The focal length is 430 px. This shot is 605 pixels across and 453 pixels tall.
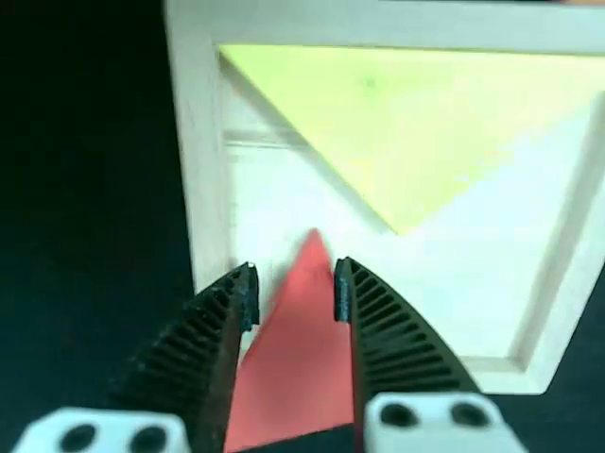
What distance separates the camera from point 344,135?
0.12m

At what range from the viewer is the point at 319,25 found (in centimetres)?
11.1

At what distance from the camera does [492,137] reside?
0.13m

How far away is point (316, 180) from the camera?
0.13m

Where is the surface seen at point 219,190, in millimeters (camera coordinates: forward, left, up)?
(131, 24, 9)

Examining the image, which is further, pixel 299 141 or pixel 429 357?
pixel 299 141

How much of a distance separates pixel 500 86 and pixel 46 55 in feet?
0.41

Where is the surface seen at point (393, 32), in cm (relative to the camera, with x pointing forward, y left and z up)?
(11.2, -2.5, 4.9)

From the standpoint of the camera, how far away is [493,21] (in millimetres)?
109

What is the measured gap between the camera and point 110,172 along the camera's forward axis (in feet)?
0.43

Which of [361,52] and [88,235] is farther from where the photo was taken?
[88,235]

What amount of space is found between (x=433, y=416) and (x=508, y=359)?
0.357 feet

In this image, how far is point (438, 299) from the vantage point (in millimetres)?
154

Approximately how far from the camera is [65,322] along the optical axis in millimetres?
157

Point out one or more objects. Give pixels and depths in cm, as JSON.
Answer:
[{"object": "yellow triangle", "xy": [416, 122], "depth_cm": 12.3}, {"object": "red triangle", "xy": [294, 349], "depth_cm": 15.4}]

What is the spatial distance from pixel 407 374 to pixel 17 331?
146mm

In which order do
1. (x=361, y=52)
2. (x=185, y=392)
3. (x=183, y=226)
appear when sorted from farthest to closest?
(x=183, y=226) → (x=361, y=52) → (x=185, y=392)

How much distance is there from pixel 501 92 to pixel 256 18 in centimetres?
7.0
